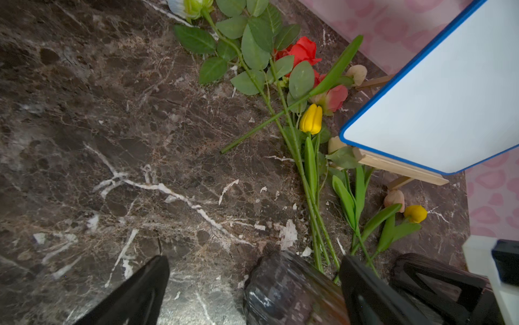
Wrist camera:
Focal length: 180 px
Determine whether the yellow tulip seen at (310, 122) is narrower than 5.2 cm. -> Yep.
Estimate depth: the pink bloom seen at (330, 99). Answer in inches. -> Depth: 12.5 in.
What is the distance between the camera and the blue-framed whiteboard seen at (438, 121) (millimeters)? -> 228 mm.
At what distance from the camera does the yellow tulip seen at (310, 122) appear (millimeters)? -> I'd say 288 mm.
